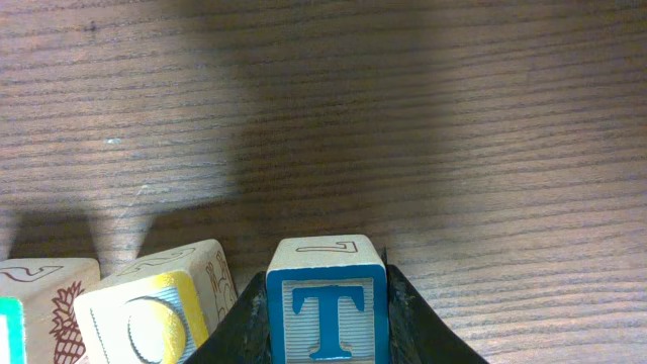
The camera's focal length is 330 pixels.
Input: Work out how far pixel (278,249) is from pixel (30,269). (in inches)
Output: My estimate is 2.9 inches.
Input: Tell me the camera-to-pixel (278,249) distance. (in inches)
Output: About 3.8 inches from the camera.
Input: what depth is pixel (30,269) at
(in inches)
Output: Estimated at 3.8 inches.
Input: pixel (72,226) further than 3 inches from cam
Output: Yes
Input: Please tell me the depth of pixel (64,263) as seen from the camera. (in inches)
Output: Maybe 4.0 inches.
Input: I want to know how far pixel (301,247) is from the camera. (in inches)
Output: Maybe 3.8 inches.
